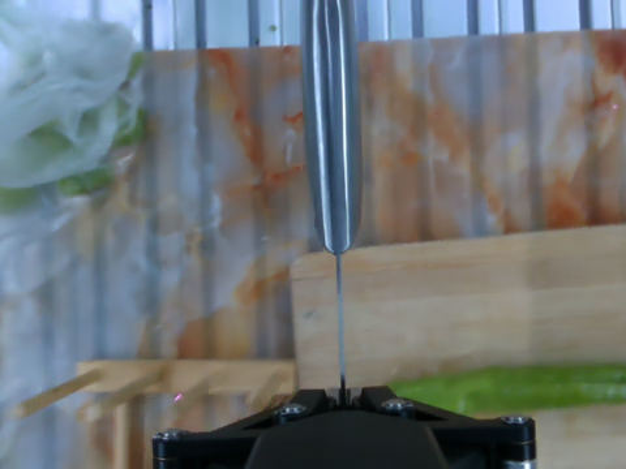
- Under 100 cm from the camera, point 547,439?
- yes
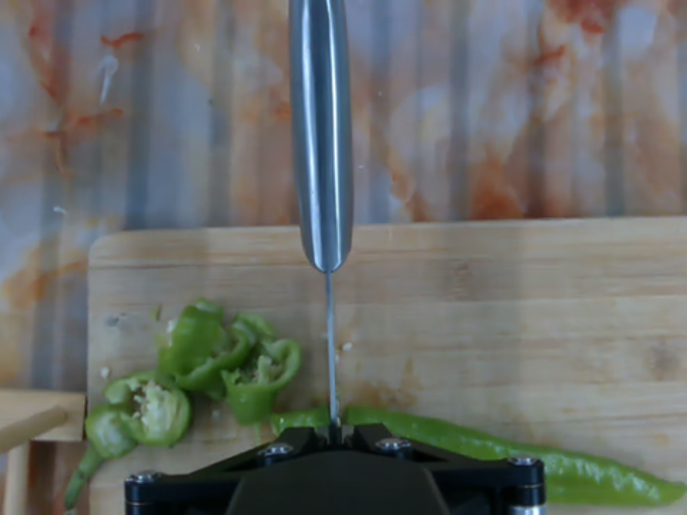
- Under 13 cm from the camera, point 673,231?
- no
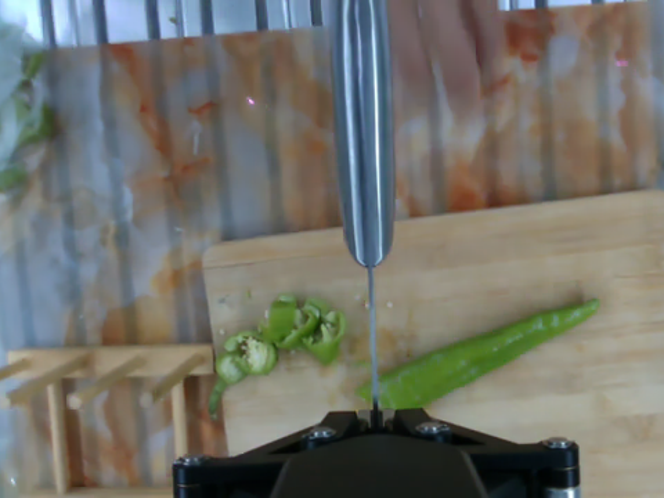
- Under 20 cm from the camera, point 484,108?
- no
